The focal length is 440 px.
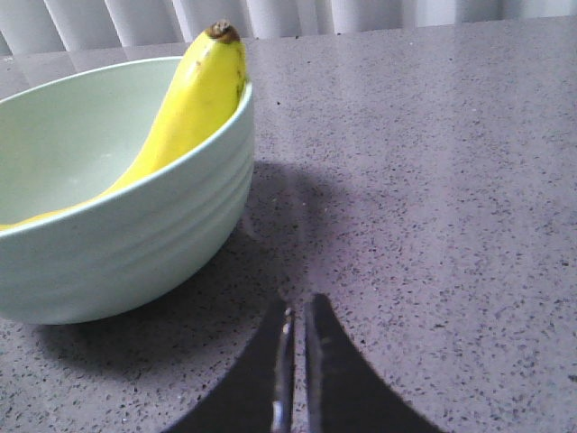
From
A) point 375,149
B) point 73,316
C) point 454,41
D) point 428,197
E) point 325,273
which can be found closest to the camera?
point 73,316

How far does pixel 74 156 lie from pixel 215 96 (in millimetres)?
144

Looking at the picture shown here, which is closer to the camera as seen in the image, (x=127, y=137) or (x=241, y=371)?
(x=241, y=371)

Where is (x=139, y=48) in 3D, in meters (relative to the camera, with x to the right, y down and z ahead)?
(-0.266, -0.277, 0.775)

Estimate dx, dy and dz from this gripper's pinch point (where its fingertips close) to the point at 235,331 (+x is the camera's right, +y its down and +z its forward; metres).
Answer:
(-0.029, 0.031, 0.106)

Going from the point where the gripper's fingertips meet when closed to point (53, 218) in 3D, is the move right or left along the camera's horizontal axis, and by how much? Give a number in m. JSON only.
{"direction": "left", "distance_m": 0.080}

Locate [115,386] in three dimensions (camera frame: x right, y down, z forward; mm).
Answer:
(-83, 84, 209)

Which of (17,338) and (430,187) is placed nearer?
(17,338)

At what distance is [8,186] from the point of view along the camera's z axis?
28.4cm

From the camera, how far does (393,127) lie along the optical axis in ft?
1.217

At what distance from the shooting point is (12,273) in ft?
0.527

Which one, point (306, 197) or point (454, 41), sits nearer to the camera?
point (306, 197)

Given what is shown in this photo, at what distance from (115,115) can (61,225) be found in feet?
0.624

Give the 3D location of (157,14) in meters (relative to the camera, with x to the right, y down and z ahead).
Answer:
(-0.228, -0.325, 0.753)

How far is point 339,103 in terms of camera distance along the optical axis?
43.3cm

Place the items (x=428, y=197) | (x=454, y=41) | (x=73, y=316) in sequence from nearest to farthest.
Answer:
(x=73, y=316), (x=428, y=197), (x=454, y=41)

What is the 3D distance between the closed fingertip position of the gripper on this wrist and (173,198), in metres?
0.082

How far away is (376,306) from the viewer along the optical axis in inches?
8.70

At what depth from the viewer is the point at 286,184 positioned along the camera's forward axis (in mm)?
330

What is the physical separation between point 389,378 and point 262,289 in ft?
0.278

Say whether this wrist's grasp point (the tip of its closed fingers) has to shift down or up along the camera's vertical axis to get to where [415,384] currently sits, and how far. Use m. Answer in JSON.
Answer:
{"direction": "down", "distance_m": 0.042}

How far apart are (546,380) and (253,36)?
651mm

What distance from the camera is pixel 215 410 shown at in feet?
0.224

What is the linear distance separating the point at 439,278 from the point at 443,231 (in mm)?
38

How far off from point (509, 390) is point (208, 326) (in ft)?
0.460

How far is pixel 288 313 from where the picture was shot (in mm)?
105

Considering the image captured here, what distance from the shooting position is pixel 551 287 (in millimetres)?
212
